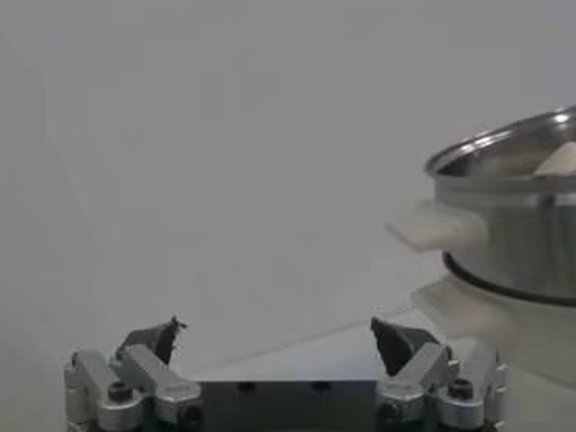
### Say the depth of the spot at [91, 252].
A: 1.341 m
B: 0.924 m
C: 0.636 m
C

### Looking at this photo, what's the depth of the spot at [99, 331]?
A: 0.421 m
B: 0.659 m
C: 1.611 m
D: 1.030 m
B

### How far is the spot at [271, 360] from me, looking through this camera?
A: 1.287 m
B: 0.650 m
C: 0.328 m
D: 2.550 m
B

### Is the spot at [390, 238] nearer than 1 m to the camera or not?
A: Yes
B: No
A

### I'd like the distance from the camera to the spot at [312, 309].
A: 1.250 m
B: 0.680 m
B

### From the camera, how far is the spot at [88, 165]?
A: 0.613 m
B: 0.400 m
C: 0.261 m
D: 0.940 m
A

